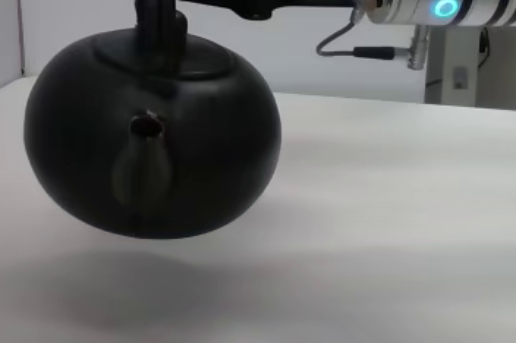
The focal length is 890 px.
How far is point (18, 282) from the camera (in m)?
0.493
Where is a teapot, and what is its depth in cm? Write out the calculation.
Position in the image: (154, 123)
Endpoints: (31, 162), (221, 47)
Apparent size = sqrt((221 - 31)^2 + (162 - 47)^2) = 222 px
Real size ≈ 10.6 cm
Distance = focal length * real size / apparent size = 890 * 10.6 / 222 = 42.5 cm
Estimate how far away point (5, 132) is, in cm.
73.3
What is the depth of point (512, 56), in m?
2.524
